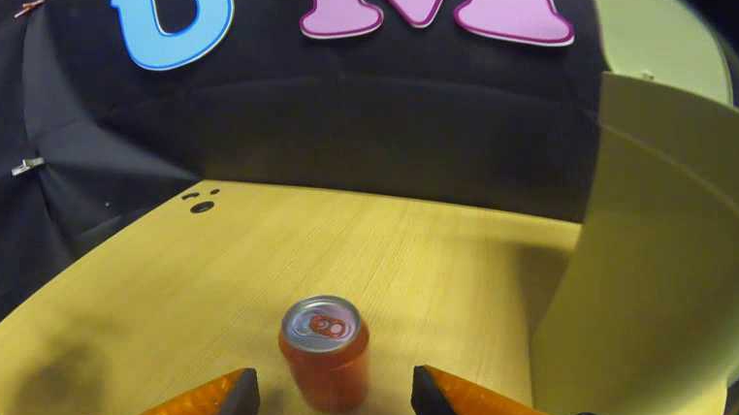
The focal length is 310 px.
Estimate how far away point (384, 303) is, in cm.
35.3
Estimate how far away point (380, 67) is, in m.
0.36
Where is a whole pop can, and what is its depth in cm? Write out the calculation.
Location: (323, 334)
Opposite edges: (282, 353), (366, 353)
Apparent span = 366 - 282 = 84 px
Real span ≈ 5.2 cm
Depth = focal length * real span / apparent span = 310 * 5.2 / 84 = 19.2 cm
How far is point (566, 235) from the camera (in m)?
0.42
